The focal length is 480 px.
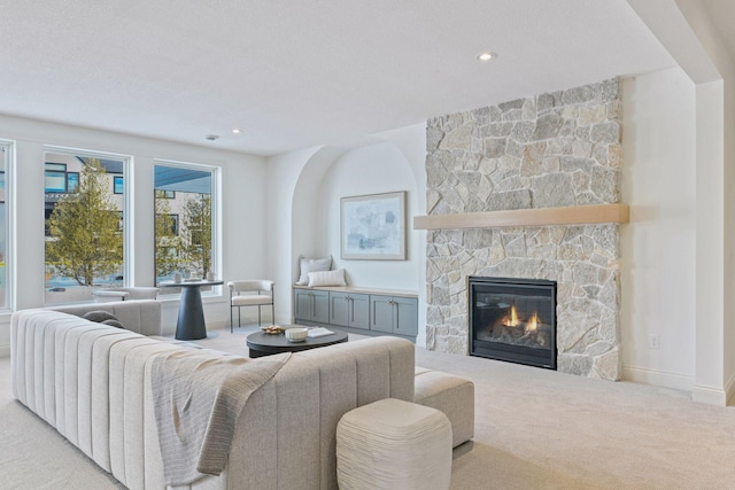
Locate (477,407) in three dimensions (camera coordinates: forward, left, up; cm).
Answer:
(351, -80, -118)

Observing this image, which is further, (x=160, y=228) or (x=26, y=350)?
(x=160, y=228)

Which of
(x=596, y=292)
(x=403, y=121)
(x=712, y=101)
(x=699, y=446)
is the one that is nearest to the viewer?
(x=699, y=446)

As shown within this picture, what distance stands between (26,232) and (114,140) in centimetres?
148

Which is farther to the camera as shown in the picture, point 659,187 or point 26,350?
point 659,187

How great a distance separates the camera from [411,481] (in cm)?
186

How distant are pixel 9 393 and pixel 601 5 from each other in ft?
16.4

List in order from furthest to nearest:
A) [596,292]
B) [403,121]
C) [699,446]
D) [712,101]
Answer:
[403,121], [596,292], [712,101], [699,446]

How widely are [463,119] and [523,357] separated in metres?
2.54

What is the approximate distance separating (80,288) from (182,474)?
490cm

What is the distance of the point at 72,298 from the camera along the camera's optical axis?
19.1 ft

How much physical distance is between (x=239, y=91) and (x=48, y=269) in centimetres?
327

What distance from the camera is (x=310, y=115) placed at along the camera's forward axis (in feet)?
17.3

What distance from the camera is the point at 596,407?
11.5 ft

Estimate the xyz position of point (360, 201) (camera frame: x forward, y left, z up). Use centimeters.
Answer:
(706, 11, 64)

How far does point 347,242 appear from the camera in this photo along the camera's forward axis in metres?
7.23

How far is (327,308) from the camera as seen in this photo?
22.3 feet

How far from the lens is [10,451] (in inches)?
107

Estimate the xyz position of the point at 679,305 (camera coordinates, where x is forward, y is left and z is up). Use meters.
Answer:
(3.96, -2.55, -0.50)

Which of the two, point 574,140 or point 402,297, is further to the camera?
point 402,297

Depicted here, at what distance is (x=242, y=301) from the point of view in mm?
6492

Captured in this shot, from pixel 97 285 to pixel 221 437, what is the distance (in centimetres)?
515

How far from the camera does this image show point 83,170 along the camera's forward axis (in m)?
5.96
